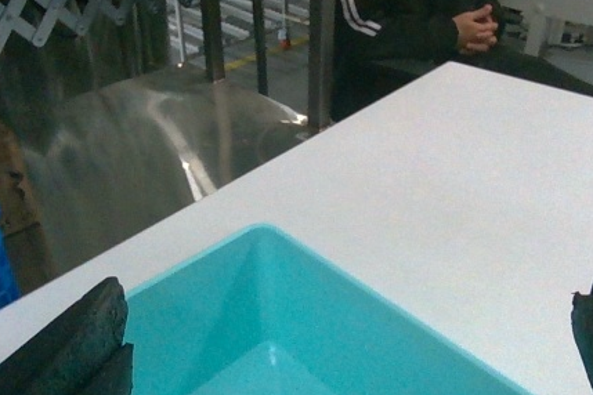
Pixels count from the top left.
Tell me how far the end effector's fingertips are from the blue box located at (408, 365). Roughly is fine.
Around 227 mm
